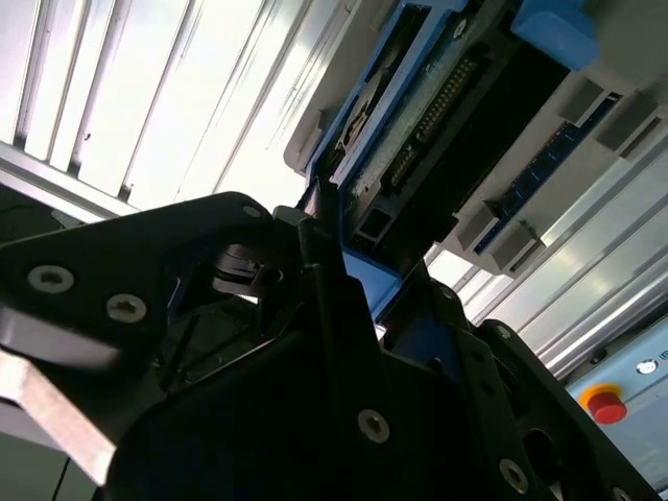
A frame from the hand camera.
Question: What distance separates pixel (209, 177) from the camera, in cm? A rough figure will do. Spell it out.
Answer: Thirty-two centimetres

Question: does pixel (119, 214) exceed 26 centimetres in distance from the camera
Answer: Yes

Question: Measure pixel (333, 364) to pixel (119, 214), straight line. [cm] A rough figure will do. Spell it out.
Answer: Thirty-two centimetres

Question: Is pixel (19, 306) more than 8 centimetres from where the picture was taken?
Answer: No

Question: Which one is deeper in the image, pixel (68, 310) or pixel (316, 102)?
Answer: Pixel (316, 102)

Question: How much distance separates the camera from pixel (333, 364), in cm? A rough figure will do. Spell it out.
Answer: Seven centimetres

